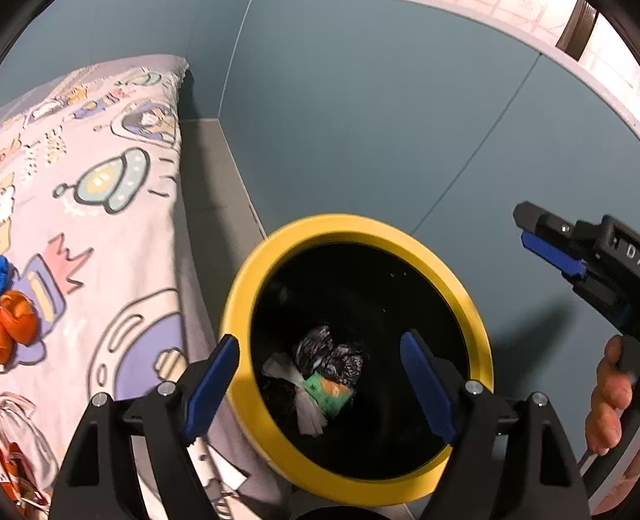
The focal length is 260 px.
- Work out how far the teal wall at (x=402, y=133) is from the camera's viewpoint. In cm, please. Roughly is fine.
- ~38 cm
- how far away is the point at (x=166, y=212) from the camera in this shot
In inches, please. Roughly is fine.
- ~11 in
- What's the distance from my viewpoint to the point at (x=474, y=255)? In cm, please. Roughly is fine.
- ~32 cm
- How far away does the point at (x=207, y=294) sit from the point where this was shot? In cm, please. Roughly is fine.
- ~74 cm
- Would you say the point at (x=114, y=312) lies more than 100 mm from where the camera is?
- yes
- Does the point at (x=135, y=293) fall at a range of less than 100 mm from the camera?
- no
